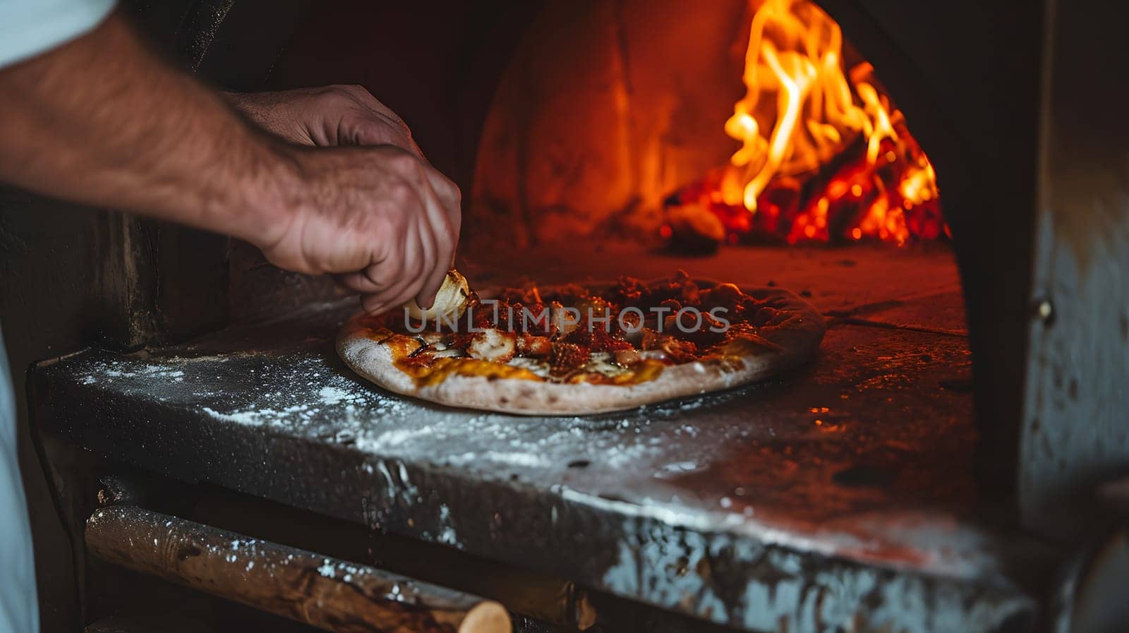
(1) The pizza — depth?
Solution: around 72.3 cm
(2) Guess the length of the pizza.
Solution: around 29.5 cm
